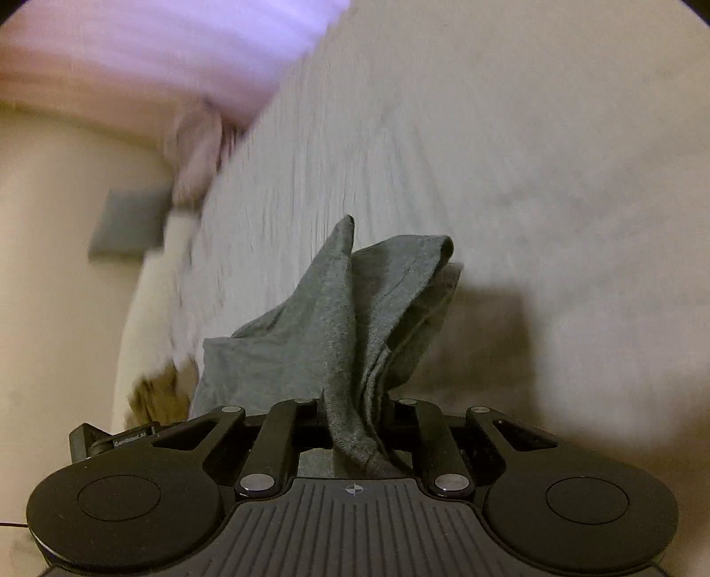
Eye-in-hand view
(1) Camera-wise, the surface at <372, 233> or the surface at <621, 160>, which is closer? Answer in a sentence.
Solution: Of the surface at <372, 233> and the surface at <621, 160>, nearest the camera position is the surface at <621, 160>.
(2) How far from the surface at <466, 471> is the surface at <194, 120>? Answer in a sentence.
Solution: The distance of the surface at <194, 120> from the surface at <466, 471> is about 2.033 meters.
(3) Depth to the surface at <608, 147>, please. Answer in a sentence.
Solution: The z-distance from the camera to the surface at <608, 147> is 0.171 meters.
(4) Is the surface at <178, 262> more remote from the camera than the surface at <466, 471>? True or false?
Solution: true
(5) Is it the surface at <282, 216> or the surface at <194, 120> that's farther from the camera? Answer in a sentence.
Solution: Depth comparison of the surface at <282, 216> and the surface at <194, 120>: the farther is the surface at <194, 120>.
